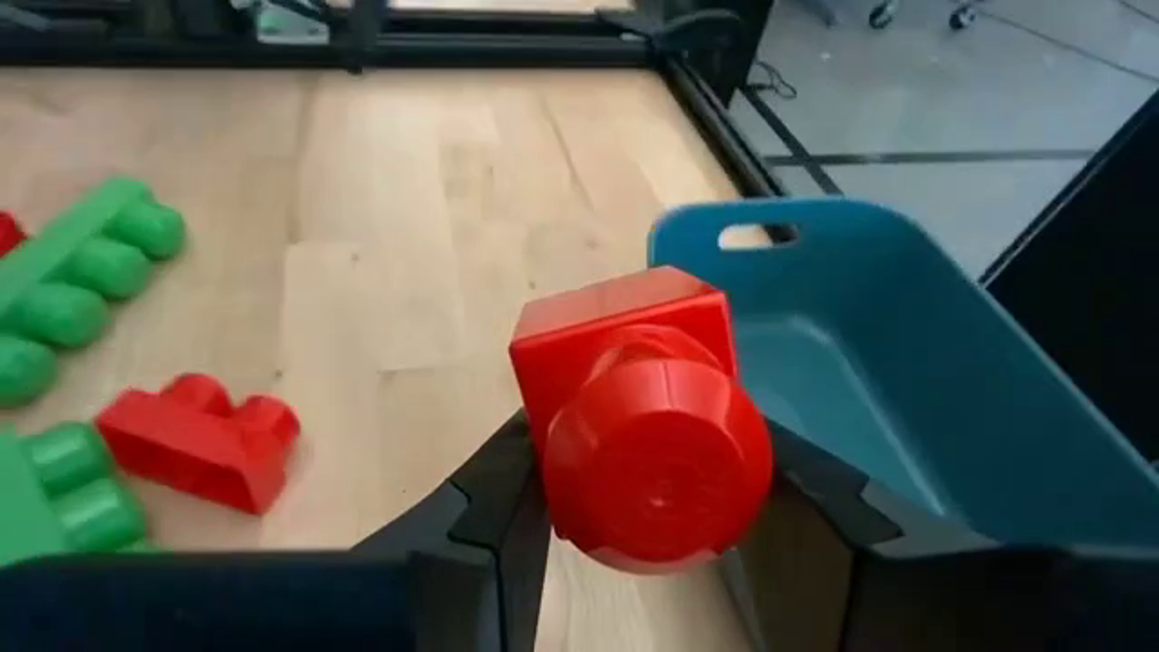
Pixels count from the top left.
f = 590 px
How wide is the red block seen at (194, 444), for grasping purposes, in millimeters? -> 45 mm
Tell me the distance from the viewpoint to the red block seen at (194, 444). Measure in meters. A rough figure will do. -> 0.22 m
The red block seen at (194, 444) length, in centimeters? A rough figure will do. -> 7 cm
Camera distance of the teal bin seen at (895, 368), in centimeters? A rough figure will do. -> 30 cm
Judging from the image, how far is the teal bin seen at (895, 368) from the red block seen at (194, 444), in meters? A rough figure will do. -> 0.32 m
